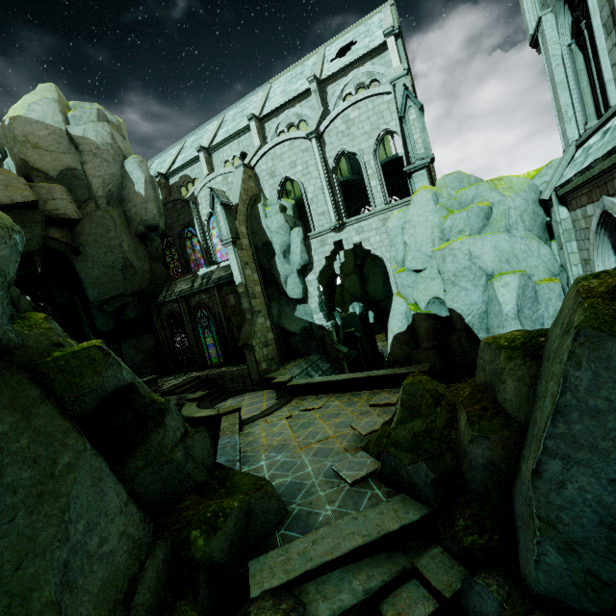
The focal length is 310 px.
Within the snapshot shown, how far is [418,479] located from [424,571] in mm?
1432

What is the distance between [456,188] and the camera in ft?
43.4

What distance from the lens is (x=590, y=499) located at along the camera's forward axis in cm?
355

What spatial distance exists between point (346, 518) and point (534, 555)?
3588 millimetres

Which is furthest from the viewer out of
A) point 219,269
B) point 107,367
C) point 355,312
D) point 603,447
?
point 355,312

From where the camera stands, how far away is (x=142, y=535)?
5383 mm

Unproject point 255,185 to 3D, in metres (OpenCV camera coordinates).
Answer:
(-3.98, -9.32, 23.39)

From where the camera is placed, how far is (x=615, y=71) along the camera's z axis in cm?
758

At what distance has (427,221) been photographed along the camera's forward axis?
1344 cm

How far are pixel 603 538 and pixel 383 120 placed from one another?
831 inches

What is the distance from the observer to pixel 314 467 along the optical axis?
8.94 meters

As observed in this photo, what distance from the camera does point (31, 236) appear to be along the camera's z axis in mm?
19203

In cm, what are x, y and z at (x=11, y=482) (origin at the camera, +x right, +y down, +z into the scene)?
(-389, 229, 404)

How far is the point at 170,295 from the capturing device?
24.0 m

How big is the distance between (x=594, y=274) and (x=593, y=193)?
6146mm

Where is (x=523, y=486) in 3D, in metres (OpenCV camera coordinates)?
(2.96, 2.46, 4.24)

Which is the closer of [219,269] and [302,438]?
[302,438]

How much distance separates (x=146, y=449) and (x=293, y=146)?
69.4 ft

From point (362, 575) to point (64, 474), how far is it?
205 inches

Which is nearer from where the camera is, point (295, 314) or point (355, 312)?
point (295, 314)

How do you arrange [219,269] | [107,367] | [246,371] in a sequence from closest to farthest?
[107,367], [246,371], [219,269]

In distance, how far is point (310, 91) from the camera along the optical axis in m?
24.2

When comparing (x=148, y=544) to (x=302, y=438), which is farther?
(x=302, y=438)
